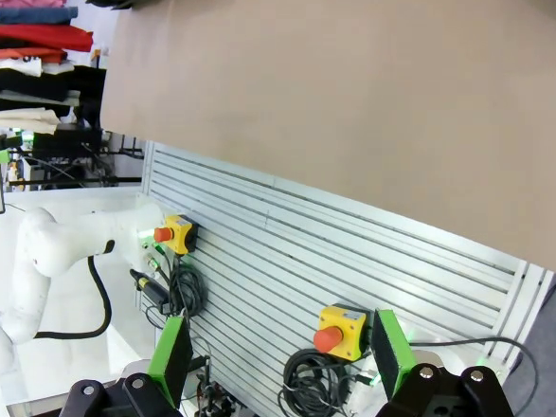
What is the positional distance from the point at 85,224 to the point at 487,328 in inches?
35.00

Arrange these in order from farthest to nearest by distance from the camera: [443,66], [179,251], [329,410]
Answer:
[179,251] > [329,410] > [443,66]

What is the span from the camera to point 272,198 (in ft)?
2.297

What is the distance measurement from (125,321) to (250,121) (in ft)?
3.141

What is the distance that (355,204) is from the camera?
0.581m

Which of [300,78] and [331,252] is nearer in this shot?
[300,78]

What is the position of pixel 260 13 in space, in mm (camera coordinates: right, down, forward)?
(-29, -324, 511)

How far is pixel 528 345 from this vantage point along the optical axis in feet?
3.159

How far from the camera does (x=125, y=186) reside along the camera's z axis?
1.298 metres

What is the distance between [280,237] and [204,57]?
38.5 centimetres

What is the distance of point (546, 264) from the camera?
288mm

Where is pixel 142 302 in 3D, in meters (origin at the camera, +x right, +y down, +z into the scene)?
(-0.457, 0.315, 1.071)

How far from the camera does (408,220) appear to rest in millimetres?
522

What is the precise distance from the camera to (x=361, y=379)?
532 millimetres

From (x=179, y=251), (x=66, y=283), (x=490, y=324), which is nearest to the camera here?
(x=490, y=324)

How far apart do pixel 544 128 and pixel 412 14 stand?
20.8 centimetres

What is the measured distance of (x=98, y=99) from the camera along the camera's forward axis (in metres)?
1.815

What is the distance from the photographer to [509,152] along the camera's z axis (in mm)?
310

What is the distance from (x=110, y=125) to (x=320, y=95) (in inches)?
26.83

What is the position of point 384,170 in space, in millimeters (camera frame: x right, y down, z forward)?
(130, -48, 407)

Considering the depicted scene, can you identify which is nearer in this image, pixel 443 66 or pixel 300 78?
pixel 443 66

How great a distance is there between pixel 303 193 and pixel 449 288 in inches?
12.41
